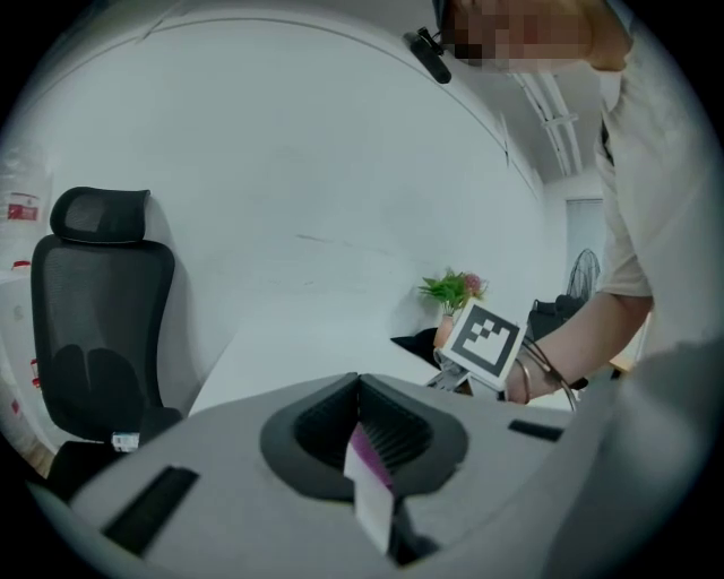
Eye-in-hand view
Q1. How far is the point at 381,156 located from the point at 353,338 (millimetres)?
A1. Best guess: 649 mm.

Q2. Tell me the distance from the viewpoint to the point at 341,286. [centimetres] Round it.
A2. Estimated at 52 cm.

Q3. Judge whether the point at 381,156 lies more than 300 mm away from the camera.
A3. yep

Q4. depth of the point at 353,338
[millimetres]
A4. The depth is 571 mm.

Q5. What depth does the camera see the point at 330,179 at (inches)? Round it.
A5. The point at 330,179 sits about 18 in away.

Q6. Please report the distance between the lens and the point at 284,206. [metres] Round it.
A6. Depth: 0.42 m.

